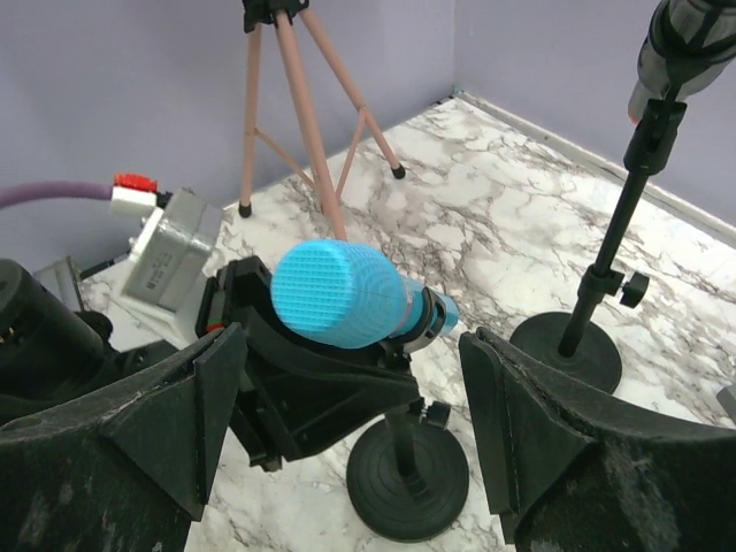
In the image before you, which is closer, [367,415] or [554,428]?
[554,428]

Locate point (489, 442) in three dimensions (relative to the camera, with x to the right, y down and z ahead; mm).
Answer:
(31, 43, 118)

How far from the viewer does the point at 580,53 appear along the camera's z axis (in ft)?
2.093

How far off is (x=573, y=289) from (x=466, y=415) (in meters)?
0.208

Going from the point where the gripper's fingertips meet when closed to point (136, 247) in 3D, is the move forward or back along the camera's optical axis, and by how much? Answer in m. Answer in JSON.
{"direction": "forward", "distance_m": 0.029}

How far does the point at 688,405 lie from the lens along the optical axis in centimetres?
43.0

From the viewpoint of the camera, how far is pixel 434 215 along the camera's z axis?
0.640m

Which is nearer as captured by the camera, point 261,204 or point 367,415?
point 367,415

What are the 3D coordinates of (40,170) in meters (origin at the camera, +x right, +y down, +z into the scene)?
(-0.429, -0.141, 0.577)

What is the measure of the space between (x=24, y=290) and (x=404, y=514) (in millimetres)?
329

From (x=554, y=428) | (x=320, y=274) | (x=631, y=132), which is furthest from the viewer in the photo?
(x=631, y=132)

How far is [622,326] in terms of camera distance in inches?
19.39

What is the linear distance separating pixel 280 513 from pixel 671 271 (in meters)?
0.509

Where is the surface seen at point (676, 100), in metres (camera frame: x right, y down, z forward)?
(0.170, -0.100, 0.248)

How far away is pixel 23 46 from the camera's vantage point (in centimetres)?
49.5

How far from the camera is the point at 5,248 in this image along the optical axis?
613 millimetres

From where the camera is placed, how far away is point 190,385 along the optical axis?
0.107 meters

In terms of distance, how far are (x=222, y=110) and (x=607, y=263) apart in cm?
56.0

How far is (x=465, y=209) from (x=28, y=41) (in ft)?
1.832

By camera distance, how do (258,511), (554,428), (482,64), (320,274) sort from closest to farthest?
(554,428) < (320,274) < (258,511) < (482,64)

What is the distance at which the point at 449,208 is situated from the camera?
2.116 ft

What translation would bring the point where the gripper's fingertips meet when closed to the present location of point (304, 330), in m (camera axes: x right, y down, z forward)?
(-0.019, -0.001, 0.016)

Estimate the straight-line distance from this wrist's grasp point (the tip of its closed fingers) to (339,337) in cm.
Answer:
2.0

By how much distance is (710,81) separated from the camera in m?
0.235

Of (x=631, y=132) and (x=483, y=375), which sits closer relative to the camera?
(x=483, y=375)

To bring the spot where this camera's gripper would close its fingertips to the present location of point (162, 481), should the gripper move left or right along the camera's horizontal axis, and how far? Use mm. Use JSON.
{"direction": "left", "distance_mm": 37}

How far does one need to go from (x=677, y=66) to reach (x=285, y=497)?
0.436m
